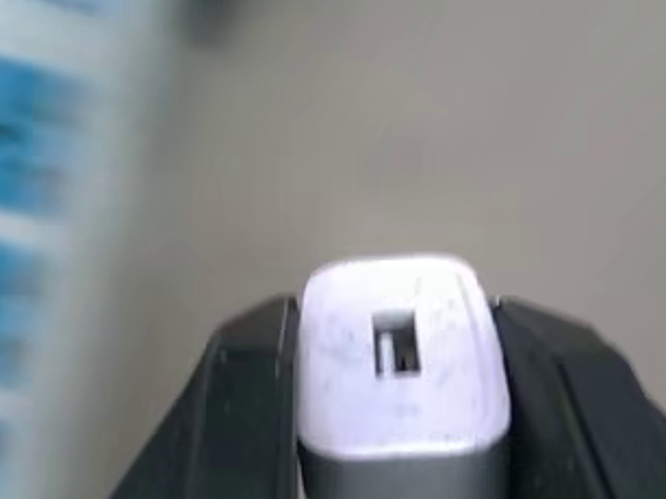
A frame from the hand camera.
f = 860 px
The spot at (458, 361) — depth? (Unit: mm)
Maybe 92 millimetres.
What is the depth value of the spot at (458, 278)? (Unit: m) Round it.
About 0.10 metres.
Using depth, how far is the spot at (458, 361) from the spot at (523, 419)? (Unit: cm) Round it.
I'd say 1 centimetre.
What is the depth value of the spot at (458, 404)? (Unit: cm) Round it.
9 centimetres or so.
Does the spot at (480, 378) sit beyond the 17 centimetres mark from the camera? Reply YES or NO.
NO
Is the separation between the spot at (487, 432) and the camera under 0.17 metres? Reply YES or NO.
YES
